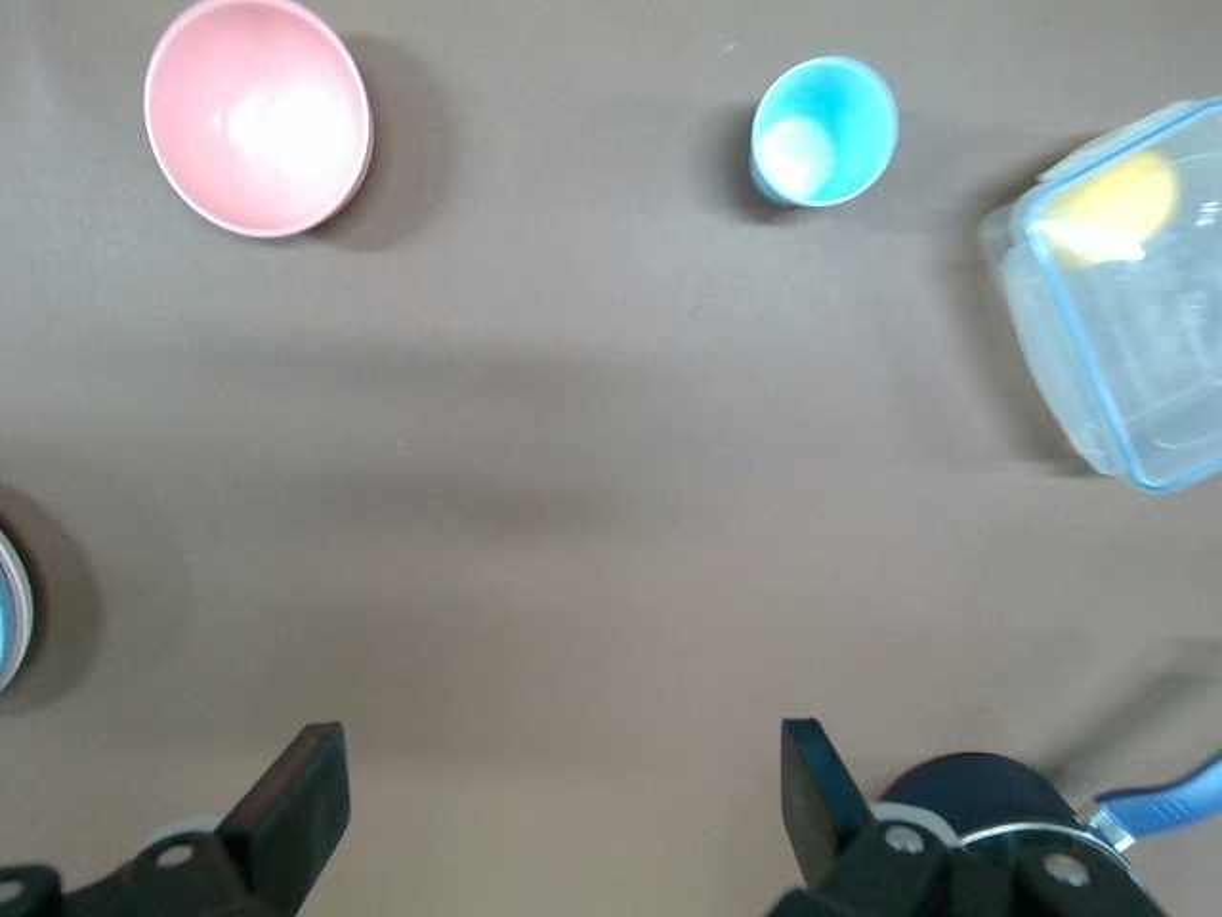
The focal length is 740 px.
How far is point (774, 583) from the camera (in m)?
0.542
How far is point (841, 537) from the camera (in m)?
0.532
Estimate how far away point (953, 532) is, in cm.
52.7
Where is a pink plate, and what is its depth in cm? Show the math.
Location: (256, 106)
Edges: (146, 118), (371, 118)
Size in pixels = 371 − 146 = 225 px
Actual size ≈ 13.9 cm
Distance = focal length × actual size ÷ size in pixels = 740 × 13.9 ÷ 225 = 45.7 cm
